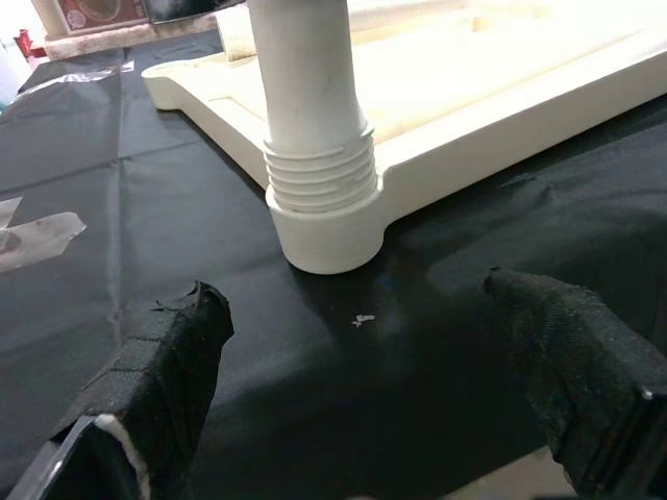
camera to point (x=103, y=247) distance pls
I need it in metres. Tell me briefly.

Point (x=103, y=247) sits 0.240 m from the camera.

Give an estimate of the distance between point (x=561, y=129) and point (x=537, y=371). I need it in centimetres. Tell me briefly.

As the crow flies, point (x=561, y=129) to point (x=537, y=371) is 20.7 cm.

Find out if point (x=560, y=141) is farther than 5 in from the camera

Yes

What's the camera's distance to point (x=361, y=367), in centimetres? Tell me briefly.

Measured from the camera, point (x=361, y=367) is 15.9 cm away.

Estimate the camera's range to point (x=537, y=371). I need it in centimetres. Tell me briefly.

Seen from the camera, point (x=537, y=371) lies at a depth of 8.3 cm.

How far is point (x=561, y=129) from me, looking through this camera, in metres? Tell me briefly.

The camera is separated from point (x=561, y=129) by 0.245 m.

